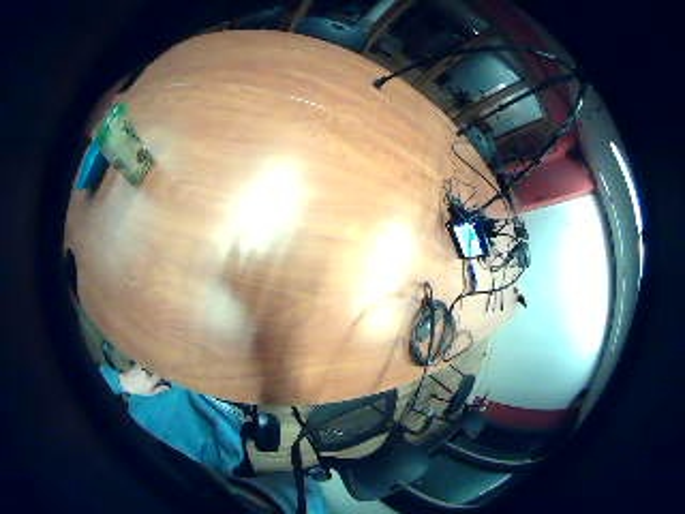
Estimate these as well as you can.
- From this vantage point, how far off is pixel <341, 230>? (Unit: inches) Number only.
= 11.0
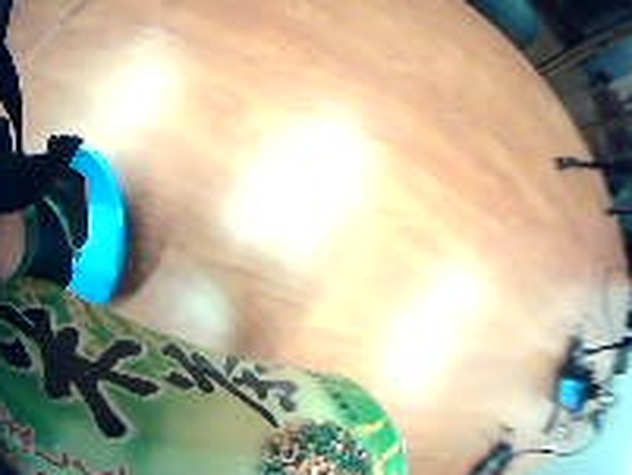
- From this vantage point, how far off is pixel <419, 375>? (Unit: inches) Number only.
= 11.2
